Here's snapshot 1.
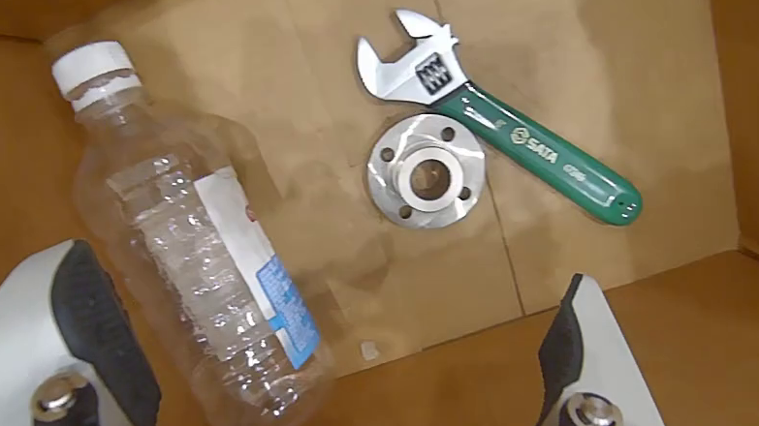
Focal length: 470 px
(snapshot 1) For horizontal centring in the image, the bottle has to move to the right.
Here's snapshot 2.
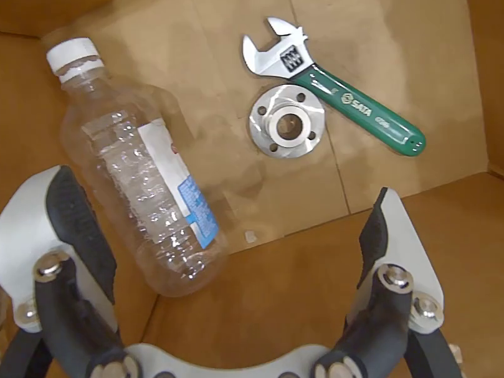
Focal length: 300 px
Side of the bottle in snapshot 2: left.
